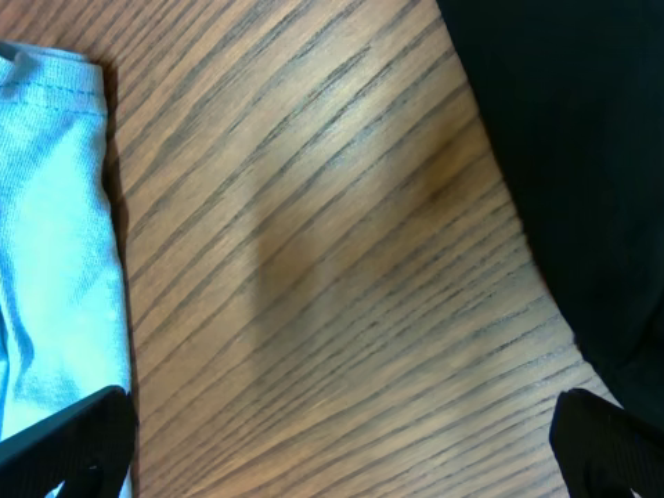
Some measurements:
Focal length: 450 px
If air were blown at the black fabric at (631, 89) from the photo's middle outward, which way would the black fabric at (631, 89) be pushed, right or left? Answer: right
Viewed in portrait after an anticlockwise quarter-turn, does the pale blue cloth at (17, 339) lie toward the top or bottom? Answer: bottom
